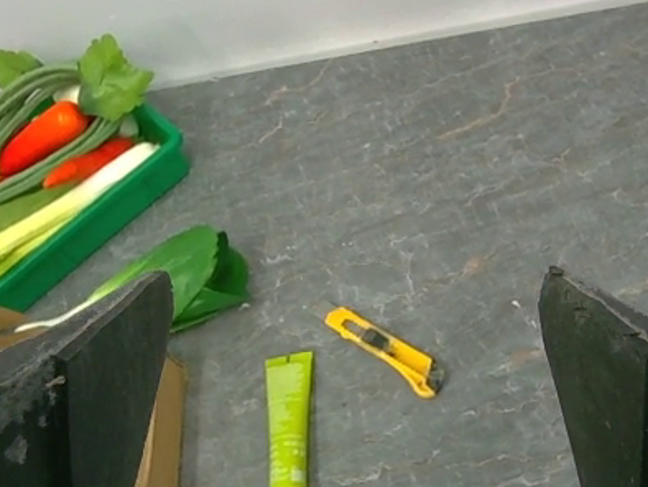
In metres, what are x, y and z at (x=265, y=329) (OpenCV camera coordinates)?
(-0.056, 0.084, 0.640)

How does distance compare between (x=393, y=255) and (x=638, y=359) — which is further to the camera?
(x=393, y=255)

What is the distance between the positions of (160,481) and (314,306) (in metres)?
0.204

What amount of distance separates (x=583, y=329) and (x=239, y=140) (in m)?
0.704

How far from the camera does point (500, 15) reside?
79.2 cm

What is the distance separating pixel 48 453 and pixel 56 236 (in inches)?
25.94

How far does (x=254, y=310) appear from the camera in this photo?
2.149 ft

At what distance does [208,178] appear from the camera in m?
0.772

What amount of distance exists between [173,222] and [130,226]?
5.6 centimetres

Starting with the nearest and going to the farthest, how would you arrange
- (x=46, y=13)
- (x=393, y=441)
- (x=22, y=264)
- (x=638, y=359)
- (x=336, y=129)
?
(x=638, y=359), (x=393, y=441), (x=22, y=264), (x=336, y=129), (x=46, y=13)

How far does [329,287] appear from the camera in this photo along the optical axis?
643 mm

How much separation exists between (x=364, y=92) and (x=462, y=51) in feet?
0.428

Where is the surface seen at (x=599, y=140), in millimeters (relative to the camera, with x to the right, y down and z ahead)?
(284, -106, 642)

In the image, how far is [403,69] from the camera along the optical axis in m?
0.777

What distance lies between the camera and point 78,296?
73.2 cm

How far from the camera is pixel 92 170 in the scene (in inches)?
29.04

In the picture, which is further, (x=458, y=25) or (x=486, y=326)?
(x=458, y=25)

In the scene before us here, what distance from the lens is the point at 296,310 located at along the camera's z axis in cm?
64.1

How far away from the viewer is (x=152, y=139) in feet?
2.558

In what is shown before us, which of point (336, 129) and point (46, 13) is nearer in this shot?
point (336, 129)

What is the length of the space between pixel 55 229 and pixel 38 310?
0.320 ft

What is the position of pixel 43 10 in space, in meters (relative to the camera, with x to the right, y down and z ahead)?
(-0.361, -0.300, 0.831)

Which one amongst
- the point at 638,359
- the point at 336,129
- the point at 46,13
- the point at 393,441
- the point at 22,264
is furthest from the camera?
the point at 46,13
